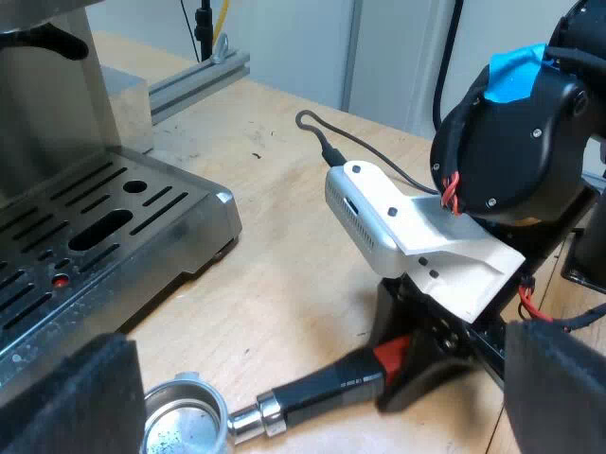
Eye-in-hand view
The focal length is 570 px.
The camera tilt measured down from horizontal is 37 deg.
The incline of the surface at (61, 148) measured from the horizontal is 89 deg.
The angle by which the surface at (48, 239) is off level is 1 deg.
